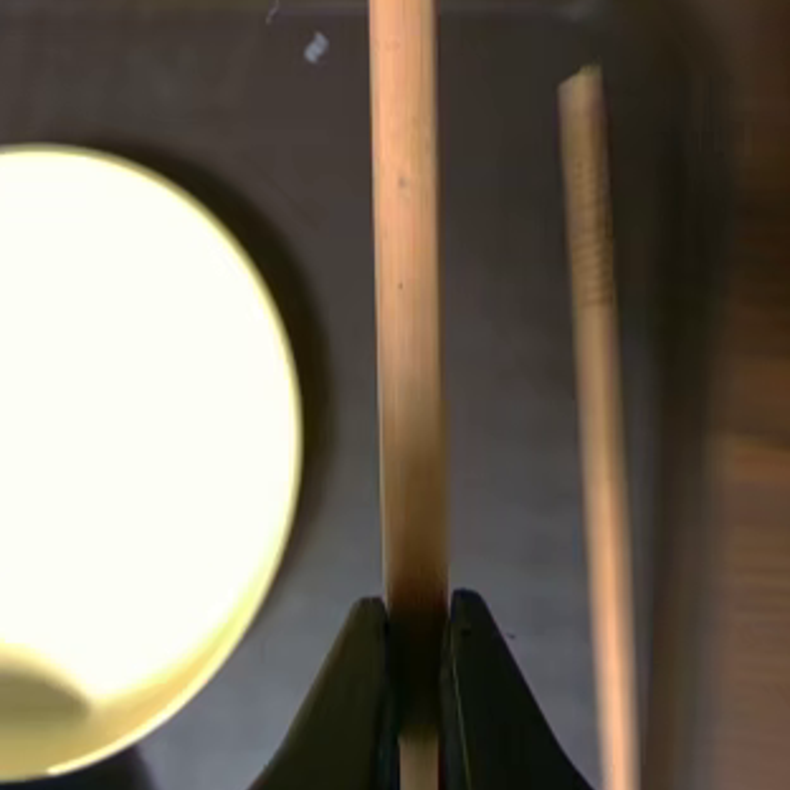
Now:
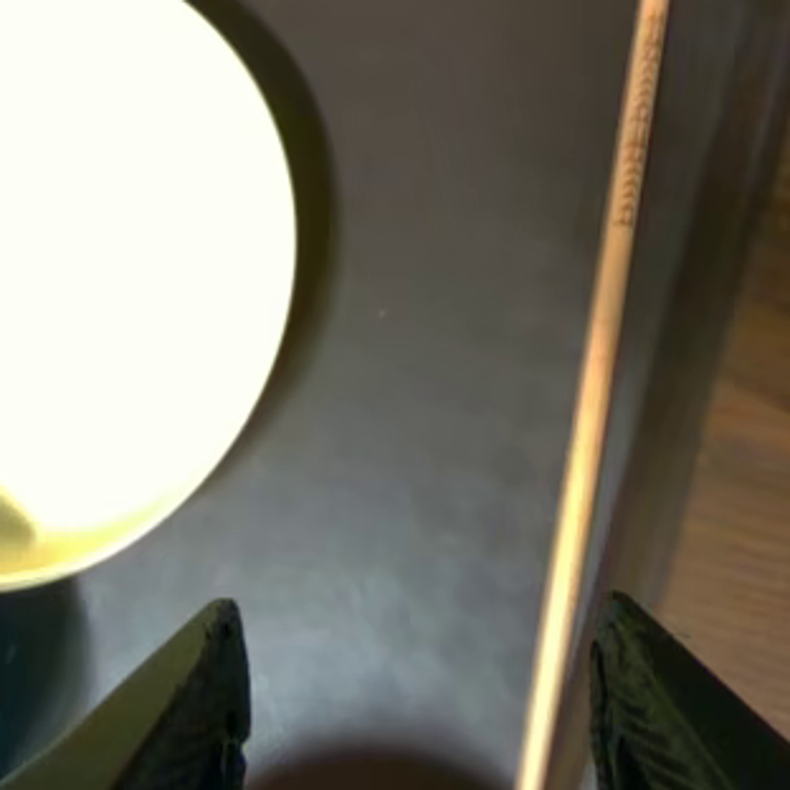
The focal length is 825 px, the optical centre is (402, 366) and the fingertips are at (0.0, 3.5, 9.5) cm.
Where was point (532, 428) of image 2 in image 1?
[551, 513]
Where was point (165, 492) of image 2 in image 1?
[212, 642]
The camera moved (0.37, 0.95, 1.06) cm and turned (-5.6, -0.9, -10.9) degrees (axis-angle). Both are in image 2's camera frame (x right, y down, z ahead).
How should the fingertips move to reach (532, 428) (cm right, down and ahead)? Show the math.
Same point in image 1: (551, 513)
Lens distortion: small
With the camera's turn undone = (551, 513) rotated by (5.6, 0.9, 10.9) degrees = (540, 458)
Disparity in y = 458 − 428 = 30 px
Pixels from centre = 458 − 366 = 92 px
Depth = (focal length × move down − pixels from centre × move ahead) / disparity = (825 × 0.95 − 92 × 1.06) / 30 = (783.75 − 97.52) / 30 = 686.23 / 30 = 22.9 cm
Right of the camera = (x − centre x) × depth / focal length = (532 − 402) × 22.9 / 825 = 3.6 cm
Down from the camera = (y − centre y) × depth / focal length = (428 − 366) × 22.9 / 825 = 1.7 cm
From the fingertips = (right, down, depth) − fingertips = (3.6, 1.7, 22.9) − (0.0, 3.5, 9.5) = (3.6, -1.8, 13.4) cm
Is that point where the fingertips would close? no
